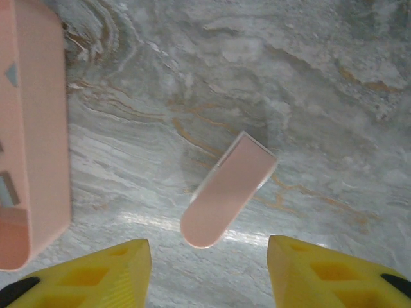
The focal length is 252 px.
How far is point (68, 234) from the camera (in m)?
0.201
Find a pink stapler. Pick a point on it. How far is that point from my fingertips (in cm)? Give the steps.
Where the fingertips would meet: pixel (209, 249), depth ≈ 9.3 cm
Pink stapler: pixel (228, 189), depth ≈ 12.6 cm
Forward = object depth - fingertip depth = 12.6 - 9.3 = 3.3 cm
Right of the fingertips ≈ 1.0 cm
Down from the fingertips ≈ -1.8 cm
Distance = √(forward² + right² + down²) = √(3.3² + 1.0² + (-1.8)²) = 3.9 cm
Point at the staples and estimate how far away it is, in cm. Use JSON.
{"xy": [6, 188], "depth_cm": 19.6}
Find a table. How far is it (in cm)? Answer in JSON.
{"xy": [321, 96], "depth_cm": 14.8}
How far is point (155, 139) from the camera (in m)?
0.173
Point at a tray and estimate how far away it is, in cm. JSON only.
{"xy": [41, 128], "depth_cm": 15.5}
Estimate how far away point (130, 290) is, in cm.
7.2
